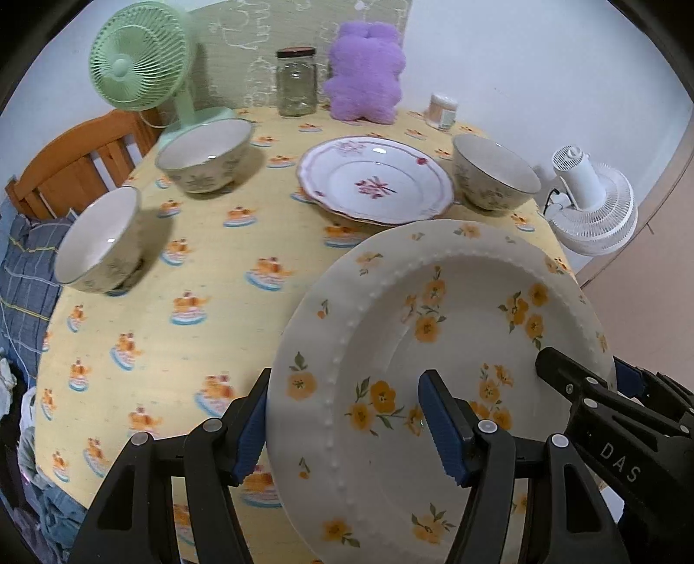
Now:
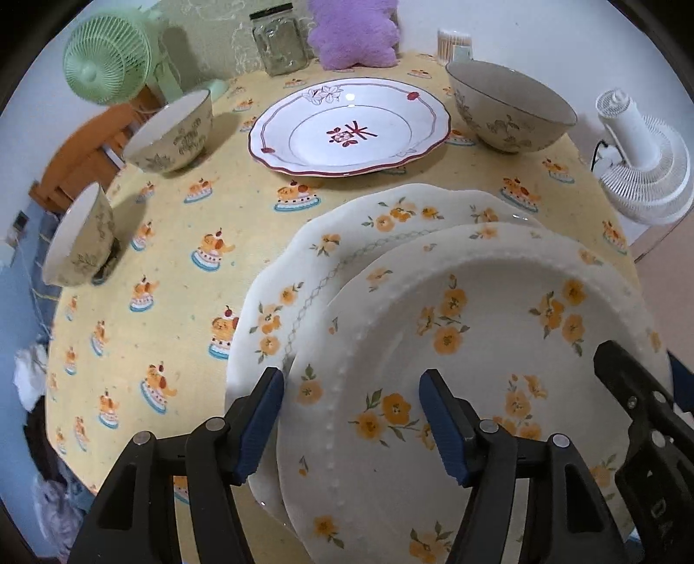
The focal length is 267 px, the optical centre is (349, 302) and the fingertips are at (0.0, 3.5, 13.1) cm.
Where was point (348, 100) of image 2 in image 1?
[369, 157]
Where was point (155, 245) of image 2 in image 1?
[195, 262]
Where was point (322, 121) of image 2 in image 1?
[350, 172]
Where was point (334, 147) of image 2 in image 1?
[364, 198]
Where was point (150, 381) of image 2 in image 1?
[210, 391]
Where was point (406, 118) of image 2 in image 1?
[417, 180]
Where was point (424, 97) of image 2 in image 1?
[431, 164]
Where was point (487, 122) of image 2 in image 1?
[480, 190]
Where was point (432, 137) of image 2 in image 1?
[444, 202]
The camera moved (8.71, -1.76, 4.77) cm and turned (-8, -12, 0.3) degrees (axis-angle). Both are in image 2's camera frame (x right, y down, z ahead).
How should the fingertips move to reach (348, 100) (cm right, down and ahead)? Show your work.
Same point in image 1: (369, 157)
Lens distortion: significant, but it mostly cancels in the depth
With the camera's turn undone = (369, 157) rotated by (8, 12, -0.3) degrees = (431, 97)
Shift in x = 431 - 348 = 83 px
Pixels from centre = 431 - 349 = 82 px
Depth = (focal length * move right - pixels from centre * move ahead) / shift = (267 * 8.71 - 82 * 4.77) / 83 = (2325.57 - 391.14) / 83 = 1934.43 / 83 = 23.3 cm
Right of the camera ≈ -0.1 cm
Down from the camera ≈ -22.3 cm
Offset = (right, down, depth) - fingertips = (-0.1, -22.3, 23.3) - (0.0, 3.5, 13.1) = (-0.1, -25.8, 10.2) cm
Would closing now pinch that exact spot? no
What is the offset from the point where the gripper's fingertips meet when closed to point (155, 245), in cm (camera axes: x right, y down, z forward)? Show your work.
Same point in image 1: (195, 262)
Lens distortion: too large to triangulate
Depth ≈ 20.6 cm
Right of the camera ≈ -19.0 cm
Down from the camera ≈ -5.6 cm
Offset = (right, down, depth) - fingertips = (-19.0, -5.6, 20.6) - (0.0, 3.5, 13.1) = (-19.0, -9.1, 7.5) cm
Would closing now pinch that exact spot? no
